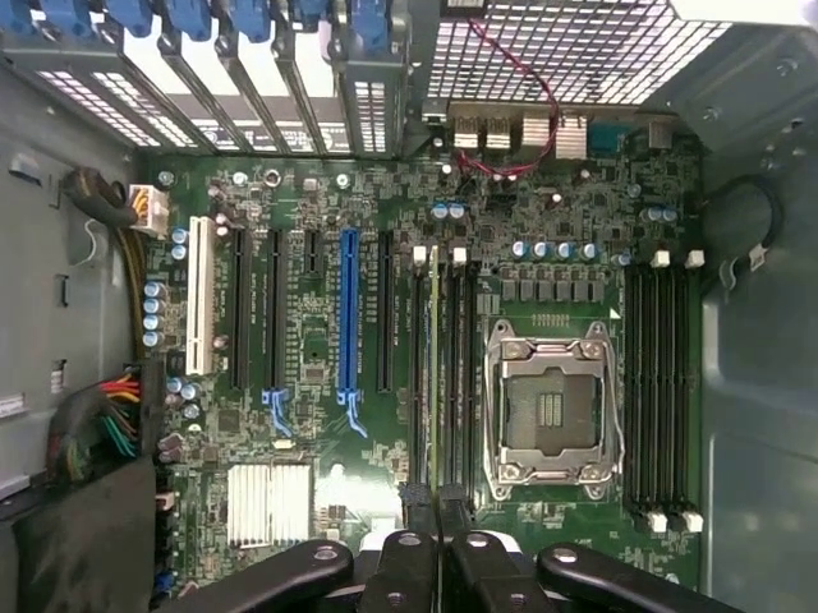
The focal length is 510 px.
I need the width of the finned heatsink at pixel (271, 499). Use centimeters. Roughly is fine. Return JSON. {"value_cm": 5}
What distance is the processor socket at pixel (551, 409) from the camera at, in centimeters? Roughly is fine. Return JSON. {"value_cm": 29}
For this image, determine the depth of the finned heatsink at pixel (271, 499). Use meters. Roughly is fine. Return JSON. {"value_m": 0.28}
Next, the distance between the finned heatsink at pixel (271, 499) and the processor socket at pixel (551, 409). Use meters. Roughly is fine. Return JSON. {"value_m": 0.17}
